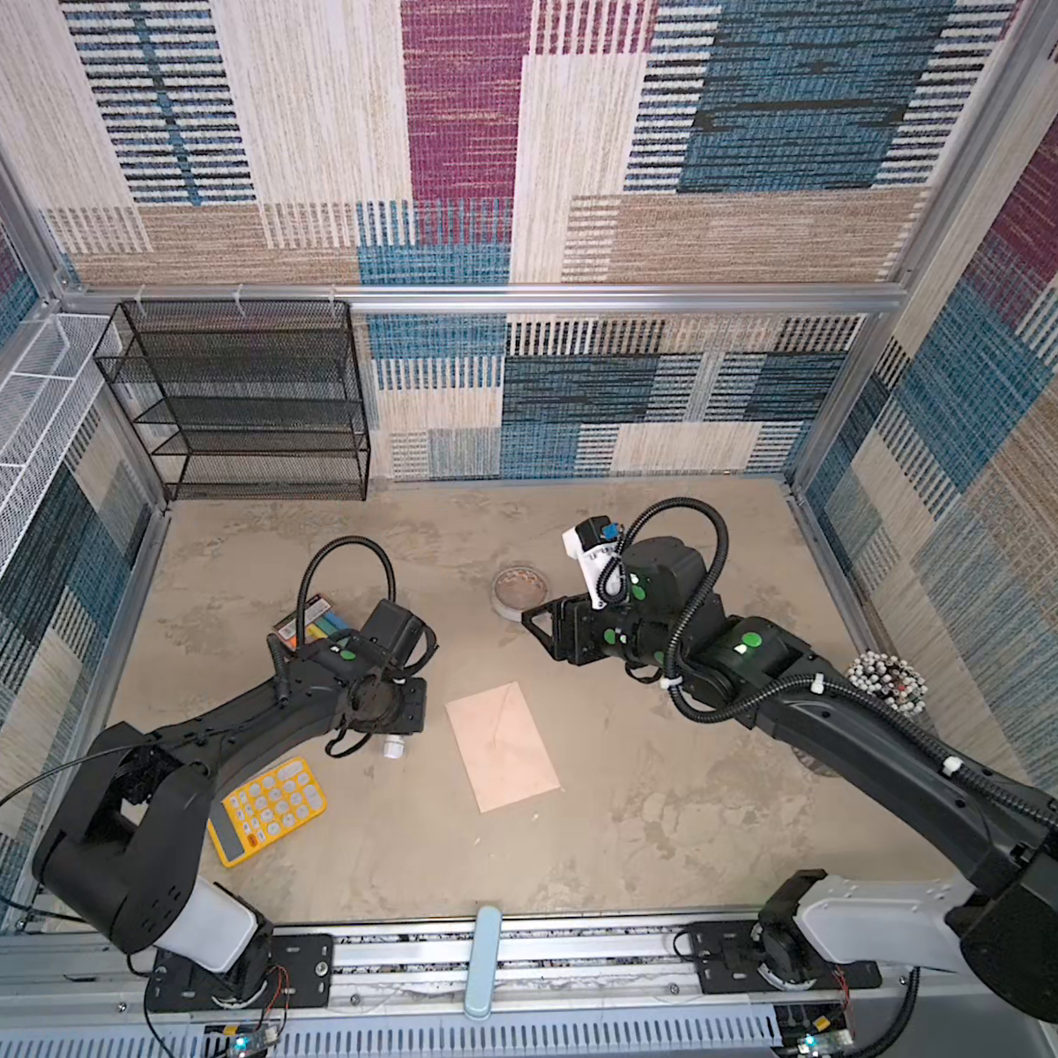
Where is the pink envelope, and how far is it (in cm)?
(504, 753), 90.1 cm
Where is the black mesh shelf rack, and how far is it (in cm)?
(240, 398), 111.3 cm
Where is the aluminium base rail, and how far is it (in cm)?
(569, 987), 74.1 cm
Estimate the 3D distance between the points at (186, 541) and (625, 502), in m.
0.777
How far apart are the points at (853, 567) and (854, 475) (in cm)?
15.2
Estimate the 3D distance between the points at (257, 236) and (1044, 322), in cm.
94.4
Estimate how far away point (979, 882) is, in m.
0.440
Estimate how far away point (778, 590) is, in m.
1.079
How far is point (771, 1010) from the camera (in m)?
0.725
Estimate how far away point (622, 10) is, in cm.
70.8
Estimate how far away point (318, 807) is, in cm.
85.7
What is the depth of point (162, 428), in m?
1.156
